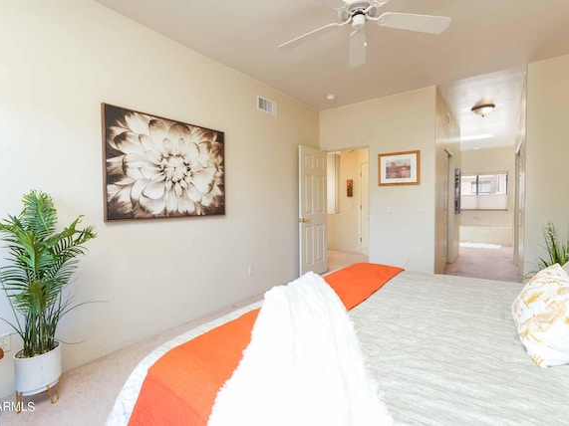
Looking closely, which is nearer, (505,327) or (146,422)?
(146,422)

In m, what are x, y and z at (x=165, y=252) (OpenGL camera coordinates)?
(-1.07, -0.36, -2.56)

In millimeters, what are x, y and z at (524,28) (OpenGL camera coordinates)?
(2057, 1584, -2454)

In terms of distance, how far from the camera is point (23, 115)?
69.5 inches

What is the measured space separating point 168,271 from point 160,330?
1.74ft

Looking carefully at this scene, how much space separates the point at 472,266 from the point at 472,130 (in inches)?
118

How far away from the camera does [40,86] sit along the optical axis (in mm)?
1835

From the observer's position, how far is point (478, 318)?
1.38m

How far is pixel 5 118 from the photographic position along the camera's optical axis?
66.9 inches

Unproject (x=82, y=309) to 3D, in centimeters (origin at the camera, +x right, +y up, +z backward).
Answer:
(-146, -69, -204)

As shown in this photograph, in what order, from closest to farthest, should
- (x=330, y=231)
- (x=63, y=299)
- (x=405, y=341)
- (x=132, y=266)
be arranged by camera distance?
(x=405, y=341), (x=63, y=299), (x=132, y=266), (x=330, y=231)

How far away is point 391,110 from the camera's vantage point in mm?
3978

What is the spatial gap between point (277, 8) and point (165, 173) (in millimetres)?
1600

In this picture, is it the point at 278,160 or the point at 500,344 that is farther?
the point at 278,160

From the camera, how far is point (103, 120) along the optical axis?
211 cm

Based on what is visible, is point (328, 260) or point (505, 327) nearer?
point (505, 327)

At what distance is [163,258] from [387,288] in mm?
1890

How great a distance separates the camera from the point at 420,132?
3.78 metres

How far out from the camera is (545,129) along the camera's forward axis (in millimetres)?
3072

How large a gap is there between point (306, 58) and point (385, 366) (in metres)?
2.84

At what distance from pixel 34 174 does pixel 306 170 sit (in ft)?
10.2

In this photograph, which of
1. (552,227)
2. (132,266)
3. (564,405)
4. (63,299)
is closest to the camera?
(564,405)

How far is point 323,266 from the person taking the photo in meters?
4.66
